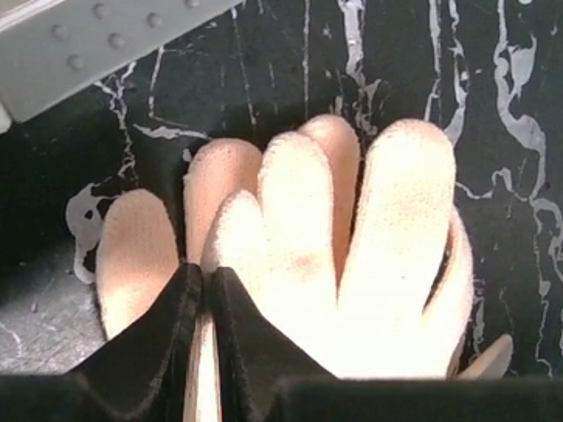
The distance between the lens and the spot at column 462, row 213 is 245 millimetres.
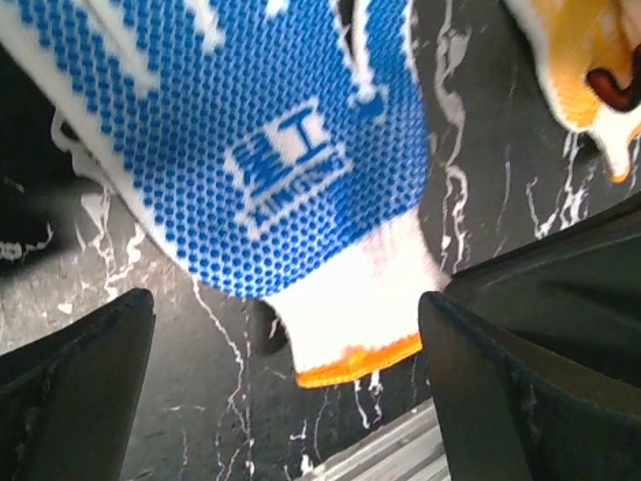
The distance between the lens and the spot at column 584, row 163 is 375 millimetres.
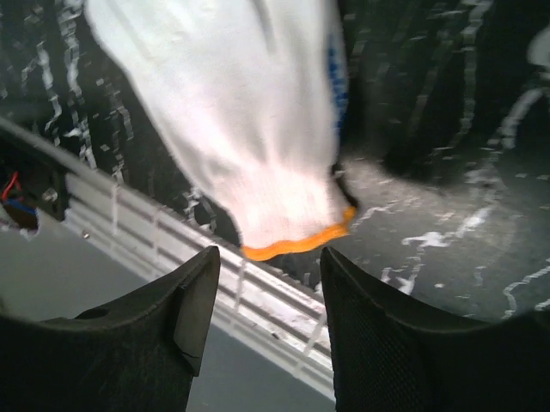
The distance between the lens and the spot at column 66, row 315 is 474 millimetres.
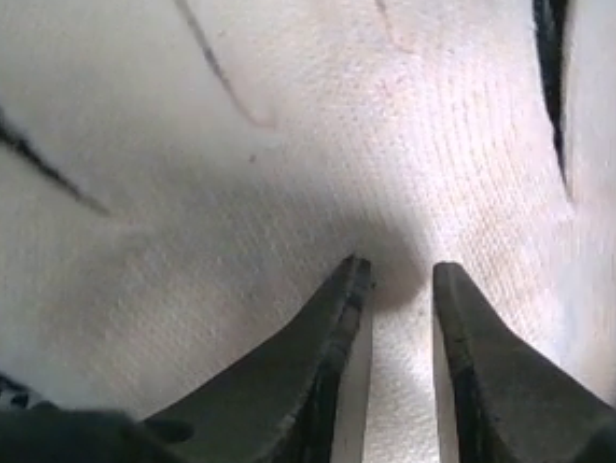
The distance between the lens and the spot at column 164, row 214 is 134 millimetres.
